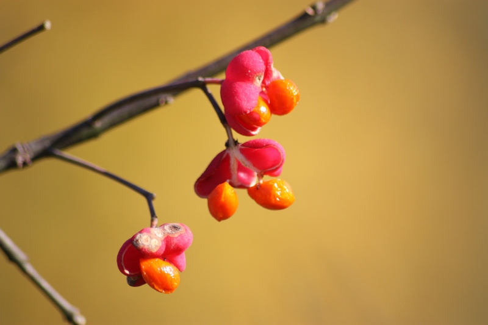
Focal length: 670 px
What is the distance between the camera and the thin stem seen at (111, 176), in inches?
4.1 in
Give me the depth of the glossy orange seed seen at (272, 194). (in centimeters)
9.3 cm
